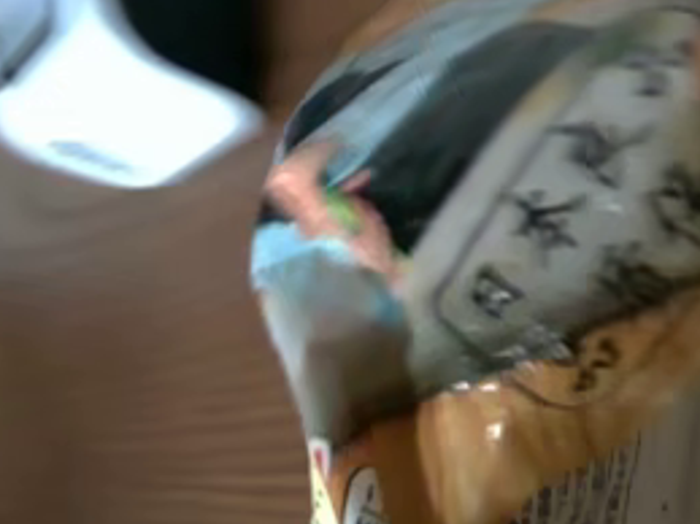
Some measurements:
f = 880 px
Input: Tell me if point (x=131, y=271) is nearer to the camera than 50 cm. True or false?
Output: True.
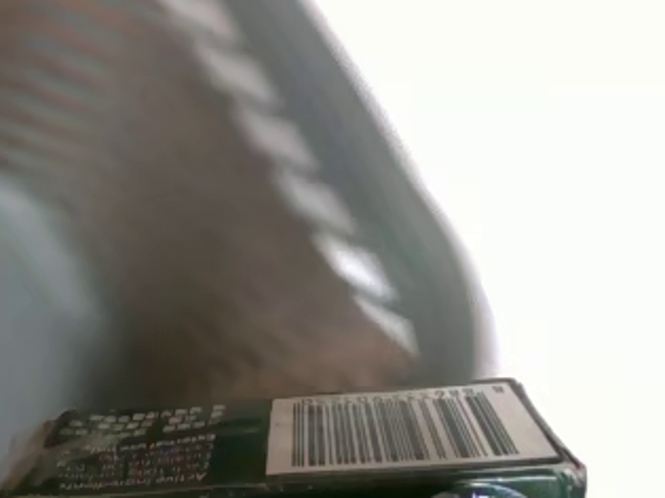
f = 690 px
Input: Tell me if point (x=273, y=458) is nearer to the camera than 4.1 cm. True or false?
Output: False.
